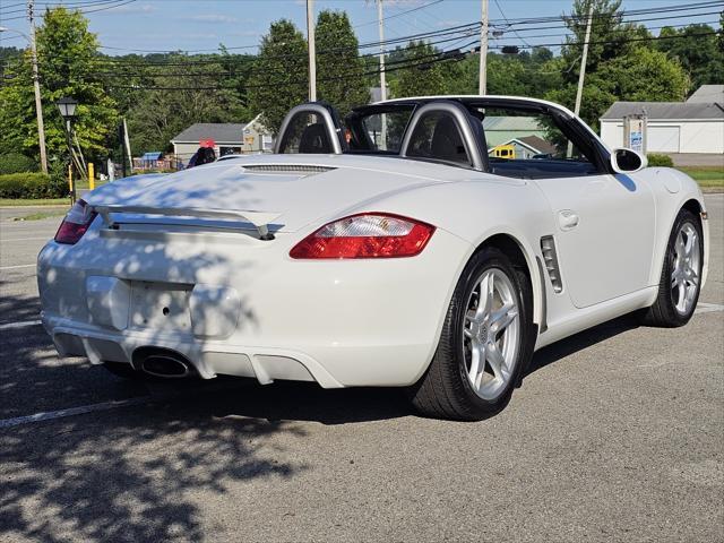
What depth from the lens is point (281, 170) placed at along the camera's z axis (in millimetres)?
4531

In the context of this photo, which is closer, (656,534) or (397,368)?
(656,534)

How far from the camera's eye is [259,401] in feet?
15.0

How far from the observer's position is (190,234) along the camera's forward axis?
3.82 meters

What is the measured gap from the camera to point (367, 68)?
253ft

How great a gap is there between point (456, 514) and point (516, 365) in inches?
53.7

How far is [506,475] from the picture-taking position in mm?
3518

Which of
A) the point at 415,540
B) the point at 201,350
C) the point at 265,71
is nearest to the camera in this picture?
the point at 415,540

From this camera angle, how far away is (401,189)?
399 centimetres

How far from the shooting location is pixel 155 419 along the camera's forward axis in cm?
427

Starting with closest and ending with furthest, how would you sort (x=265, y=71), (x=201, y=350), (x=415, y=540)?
(x=415, y=540)
(x=201, y=350)
(x=265, y=71)

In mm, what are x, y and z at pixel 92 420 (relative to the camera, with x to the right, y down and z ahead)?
(-1252, 690, 4246)

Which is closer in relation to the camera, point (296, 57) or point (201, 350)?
point (201, 350)

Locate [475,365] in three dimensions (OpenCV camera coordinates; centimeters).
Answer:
(52, 43, 417)

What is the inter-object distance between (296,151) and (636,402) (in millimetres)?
2492

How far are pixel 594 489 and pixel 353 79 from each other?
69994mm

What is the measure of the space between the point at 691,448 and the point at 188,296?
2.21 m

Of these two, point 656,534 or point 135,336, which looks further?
point 135,336

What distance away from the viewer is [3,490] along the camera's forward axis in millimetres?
3377

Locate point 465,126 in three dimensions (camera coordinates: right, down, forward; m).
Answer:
(0.53, -0.74, 4.65)

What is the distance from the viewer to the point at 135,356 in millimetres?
3863

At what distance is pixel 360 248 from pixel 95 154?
2843 inches

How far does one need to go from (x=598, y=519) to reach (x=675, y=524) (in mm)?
260
